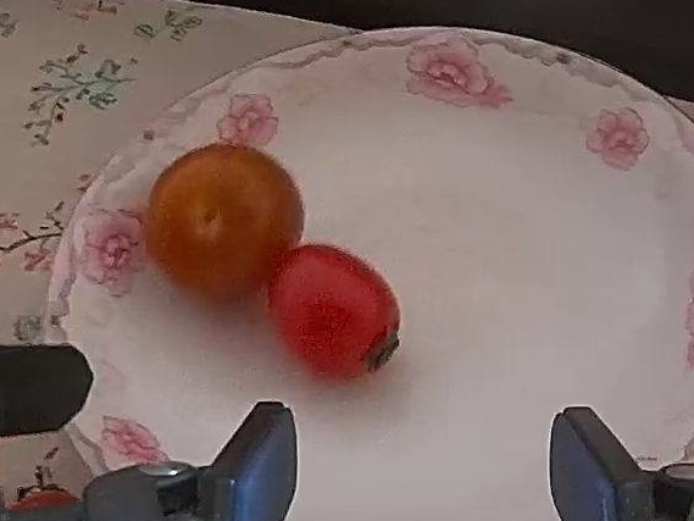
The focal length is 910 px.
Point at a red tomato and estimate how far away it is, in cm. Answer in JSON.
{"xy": [334, 312], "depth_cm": 21.5}
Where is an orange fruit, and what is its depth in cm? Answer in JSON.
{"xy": [226, 208], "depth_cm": 22.1}
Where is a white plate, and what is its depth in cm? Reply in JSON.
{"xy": [565, 240], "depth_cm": 25.1}
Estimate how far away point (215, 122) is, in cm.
26.9
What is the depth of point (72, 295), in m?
0.22
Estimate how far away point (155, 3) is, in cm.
36.2
